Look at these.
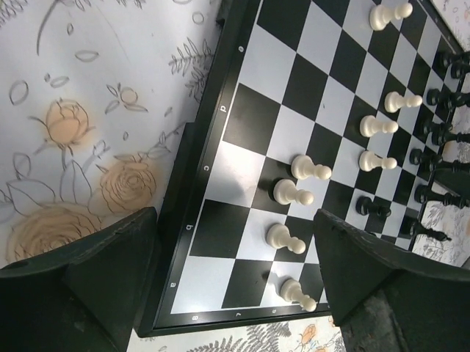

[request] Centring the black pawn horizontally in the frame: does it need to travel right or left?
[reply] Left
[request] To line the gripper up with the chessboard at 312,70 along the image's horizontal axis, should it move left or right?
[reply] Right
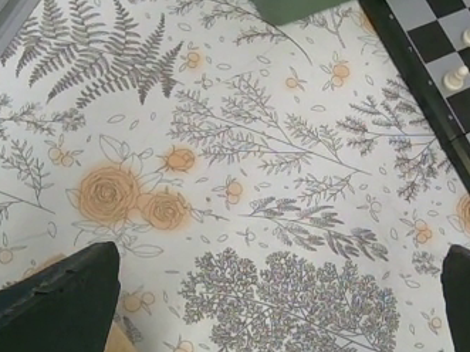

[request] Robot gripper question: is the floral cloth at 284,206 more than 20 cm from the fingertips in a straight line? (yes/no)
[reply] Yes
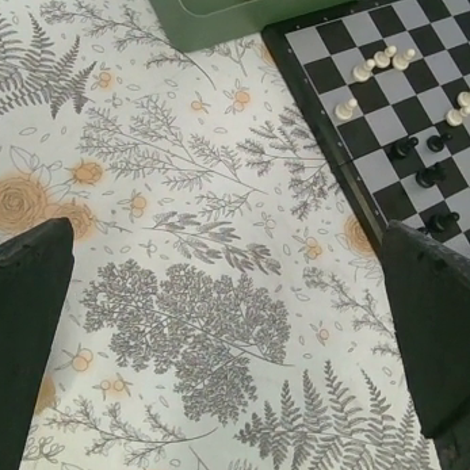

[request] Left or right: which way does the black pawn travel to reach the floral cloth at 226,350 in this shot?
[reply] Left
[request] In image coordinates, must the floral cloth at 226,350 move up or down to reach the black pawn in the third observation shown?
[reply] Up
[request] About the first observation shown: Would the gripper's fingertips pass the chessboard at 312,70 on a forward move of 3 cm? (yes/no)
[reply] No
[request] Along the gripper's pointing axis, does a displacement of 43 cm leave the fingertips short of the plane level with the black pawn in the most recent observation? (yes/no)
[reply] No
